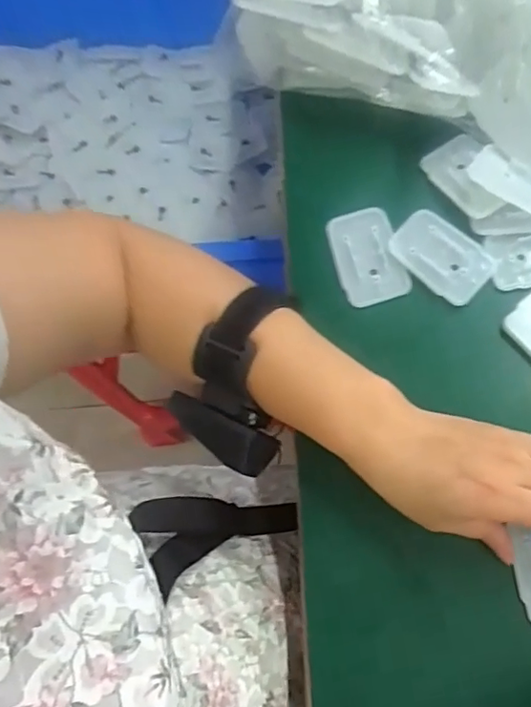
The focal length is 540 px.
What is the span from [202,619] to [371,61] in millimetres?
373

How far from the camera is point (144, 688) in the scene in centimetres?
23.6

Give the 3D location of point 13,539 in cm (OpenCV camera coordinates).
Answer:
(-8.8, 7.3, 22.3)

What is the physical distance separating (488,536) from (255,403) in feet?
0.519

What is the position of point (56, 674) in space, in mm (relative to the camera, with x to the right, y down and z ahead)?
(-79, 130, 226)

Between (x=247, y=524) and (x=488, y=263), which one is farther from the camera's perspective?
(x=247, y=524)

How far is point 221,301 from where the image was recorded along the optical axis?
0.333m

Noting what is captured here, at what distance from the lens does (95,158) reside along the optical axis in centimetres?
71.6

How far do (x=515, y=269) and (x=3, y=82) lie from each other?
63.7cm

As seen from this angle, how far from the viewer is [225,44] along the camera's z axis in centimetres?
72.5

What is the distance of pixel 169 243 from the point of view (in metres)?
0.351

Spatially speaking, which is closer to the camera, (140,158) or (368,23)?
(368,23)

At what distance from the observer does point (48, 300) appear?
1.030ft

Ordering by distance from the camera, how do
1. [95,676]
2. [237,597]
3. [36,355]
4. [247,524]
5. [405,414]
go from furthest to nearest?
1. [247,524]
2. [237,597]
3. [36,355]
4. [405,414]
5. [95,676]

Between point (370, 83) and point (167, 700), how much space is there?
1.259ft

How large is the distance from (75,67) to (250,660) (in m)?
0.688

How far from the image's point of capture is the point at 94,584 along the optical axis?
0.798ft

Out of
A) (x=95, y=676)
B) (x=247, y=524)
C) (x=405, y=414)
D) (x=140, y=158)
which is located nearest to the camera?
(x=95, y=676)

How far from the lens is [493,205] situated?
1.162 feet

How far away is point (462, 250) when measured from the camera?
358 millimetres

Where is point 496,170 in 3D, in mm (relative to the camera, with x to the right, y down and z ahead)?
(157, -119, 357)

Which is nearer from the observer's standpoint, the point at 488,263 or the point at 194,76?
the point at 488,263

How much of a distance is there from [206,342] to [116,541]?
11.6cm
